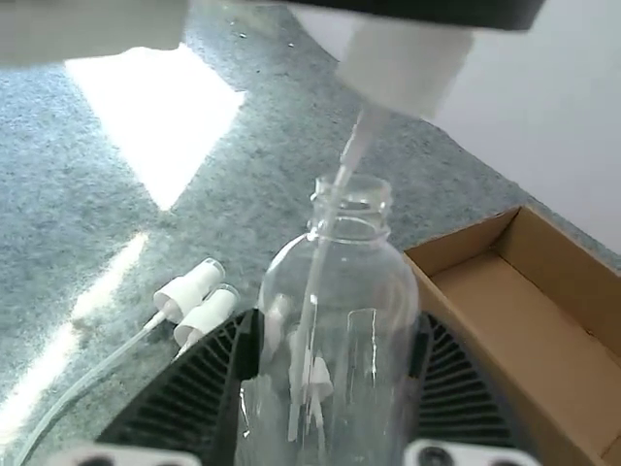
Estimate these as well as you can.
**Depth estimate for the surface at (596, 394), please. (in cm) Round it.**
I'd estimate 28 cm.

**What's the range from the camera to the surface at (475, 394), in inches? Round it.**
The camera is 4 in from the surface at (475, 394).

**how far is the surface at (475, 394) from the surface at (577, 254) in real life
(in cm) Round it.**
My estimate is 27 cm.

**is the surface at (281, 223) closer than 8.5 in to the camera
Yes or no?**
No

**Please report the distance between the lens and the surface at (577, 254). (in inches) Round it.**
Approximately 12 in.

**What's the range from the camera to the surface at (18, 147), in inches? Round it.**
12 in, roughly.

